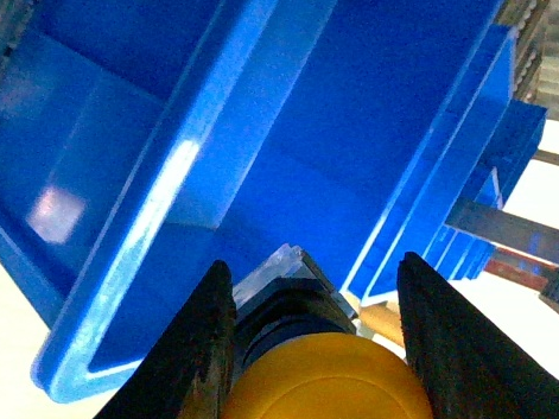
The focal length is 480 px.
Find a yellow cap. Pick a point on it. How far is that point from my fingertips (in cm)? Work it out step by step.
Where the fingertips would meet: pixel (302, 268), depth ~ 10.2 cm
Yellow cap: pixel (322, 389), depth ~ 7.3 cm
Ahead = object depth - fingertip depth = 7.3 - 10.2 = -2.9 cm
Right of the fingertips ~ 0.1 cm
Down from the fingertips ~ 1.3 cm
Straight-line distance = sqrt(ahead**2 + right**2 + down**2) = sqrt((-2.9)**2 + 0.1**2 + 1.3**2) = 3.2 cm
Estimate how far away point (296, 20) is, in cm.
50.7
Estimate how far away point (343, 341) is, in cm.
7.8
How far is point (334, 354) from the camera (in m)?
0.076
